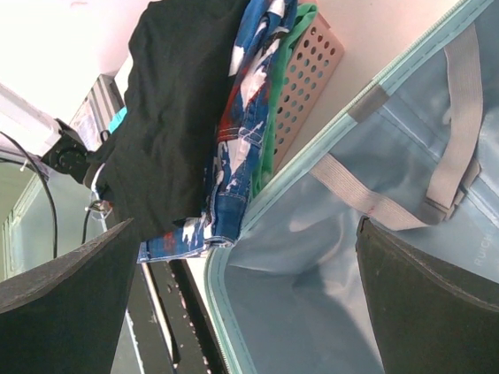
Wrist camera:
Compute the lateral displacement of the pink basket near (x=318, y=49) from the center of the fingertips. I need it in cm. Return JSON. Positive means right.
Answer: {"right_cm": 7.7}
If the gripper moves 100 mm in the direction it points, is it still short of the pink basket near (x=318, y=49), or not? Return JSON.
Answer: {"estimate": true}
